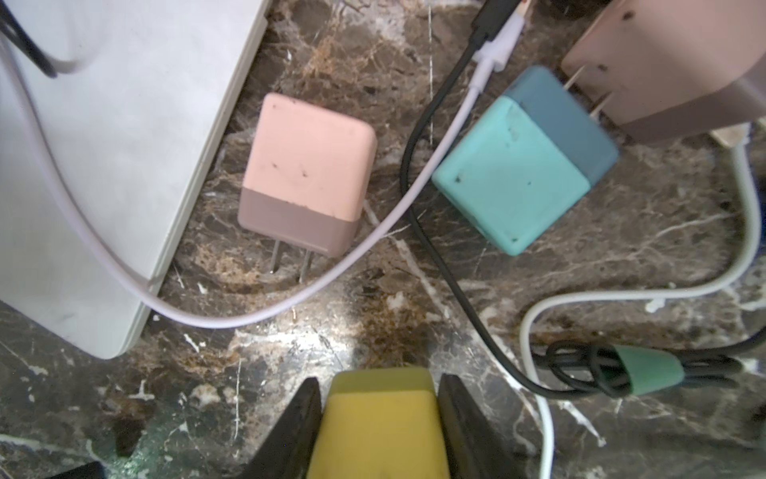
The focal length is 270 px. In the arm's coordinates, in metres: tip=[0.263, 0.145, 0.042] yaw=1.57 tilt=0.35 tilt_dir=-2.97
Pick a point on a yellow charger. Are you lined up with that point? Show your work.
Yellow charger: at (380, 432)
Spot straight below the gripper: (383, 391)
Gap right in the picture: about 0.000 m
Gap up in the picture: about 0.001 m
Picture right, in the arm's axes = (cos(yaw), sin(yaw)) = (cos(1.57), sin(1.57)) = (0.001, 1.000)
Picture up, in the arm's axes = (-sin(yaw), cos(yaw)) = (-1.000, 0.001)
Move = gap right * picture right + gap up * picture up = 0.000 * (0.001, 1.000) + 0.001 * (-1.000, 0.001) = (-0.001, 0.000) m
Target = tip + move = (0.263, 0.145) + (-0.001, 0.000) = (0.262, 0.145) m
Distance to move = sqrt((-0.001)^2 + 0.000^2) = 0.001 m
Lined up (within 0.02 m)? 0.001 < 0.02, so yes
